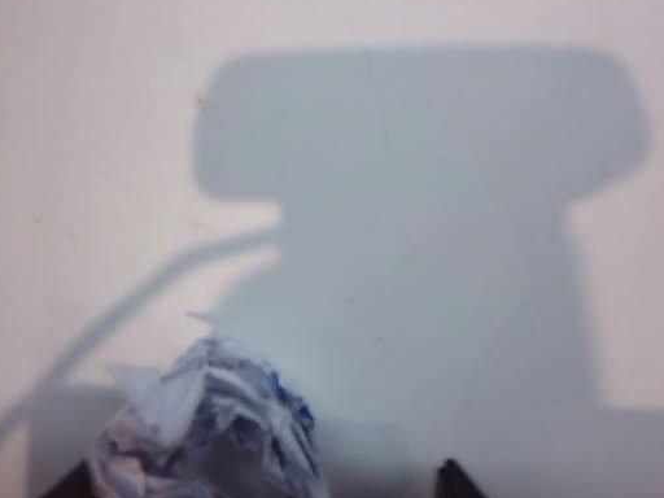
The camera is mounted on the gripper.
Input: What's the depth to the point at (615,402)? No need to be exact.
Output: 11 centimeters.
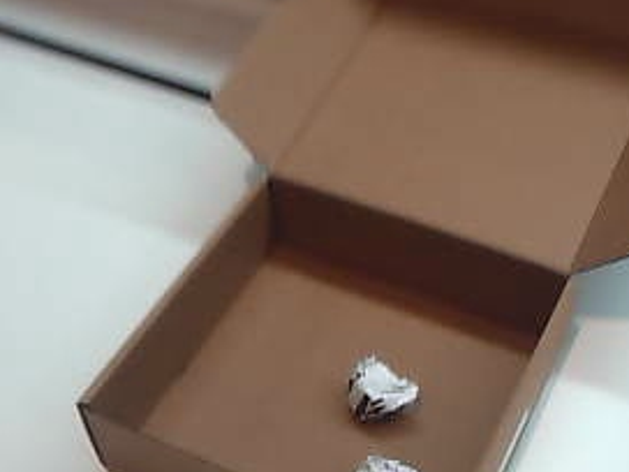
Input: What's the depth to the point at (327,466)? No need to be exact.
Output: 58 centimeters.
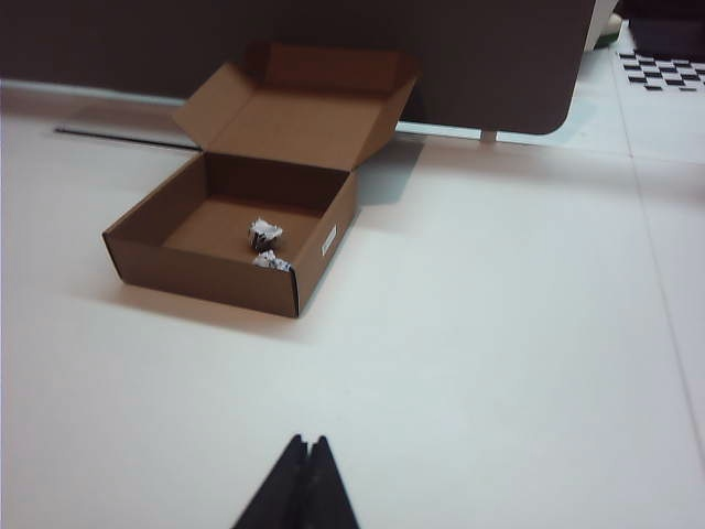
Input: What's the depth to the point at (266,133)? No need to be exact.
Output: 66 centimeters.
